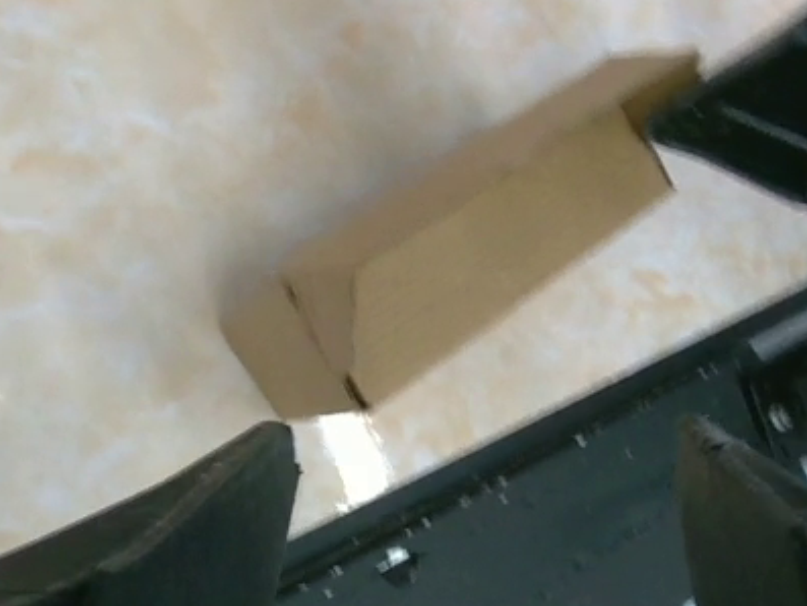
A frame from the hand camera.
Q: lateral delta fingertips to the cardboard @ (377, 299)
(in centimetres)
A: 3.6 left
Q: In gripper-forward terms, how far away is the cardboard from the tips, in centimetres? Just the number.
A: 10.2
